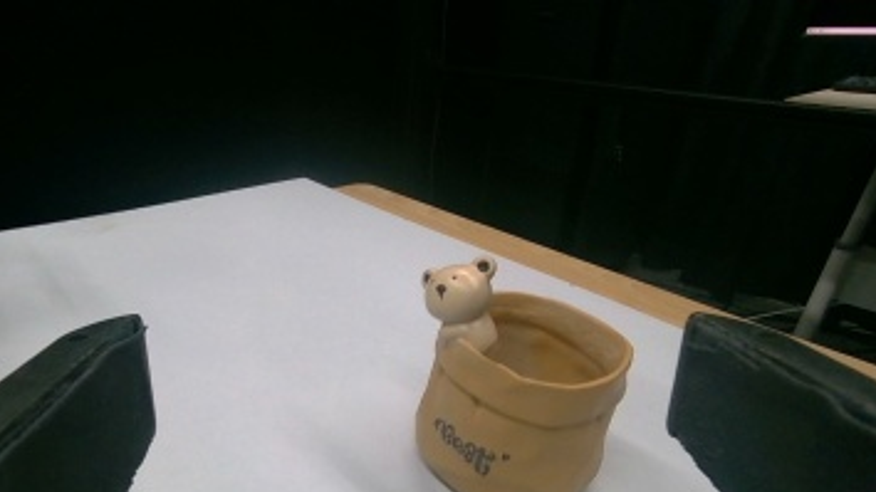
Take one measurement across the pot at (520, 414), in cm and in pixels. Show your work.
Physical span: about 9.8 cm
Opposite edges: (447, 486), (550, 301)
Span in the image = sqrt((550 - 447)^2 + (486 - 301)^2) = 212 px
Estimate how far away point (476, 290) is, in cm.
21.5
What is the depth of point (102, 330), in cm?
8.0
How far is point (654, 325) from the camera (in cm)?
39.2
